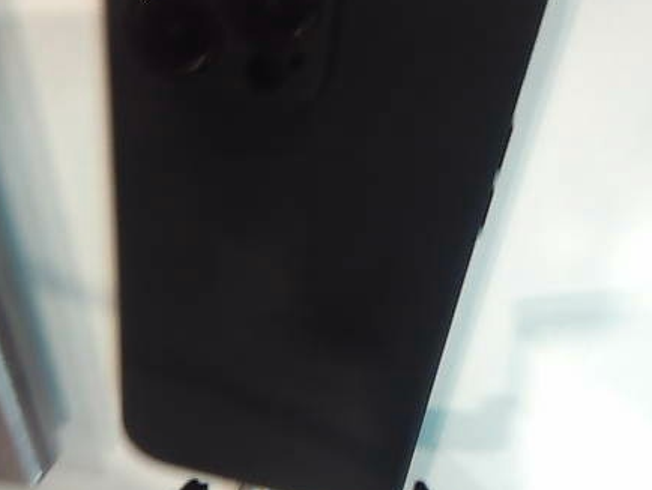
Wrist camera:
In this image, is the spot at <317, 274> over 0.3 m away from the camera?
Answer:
No.
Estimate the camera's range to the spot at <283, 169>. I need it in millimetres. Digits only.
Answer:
141
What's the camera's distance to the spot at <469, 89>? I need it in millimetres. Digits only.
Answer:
126
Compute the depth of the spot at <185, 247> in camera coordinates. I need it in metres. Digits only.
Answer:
0.159
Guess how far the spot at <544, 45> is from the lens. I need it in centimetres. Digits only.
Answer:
12.9
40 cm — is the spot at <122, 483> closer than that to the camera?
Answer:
Yes.
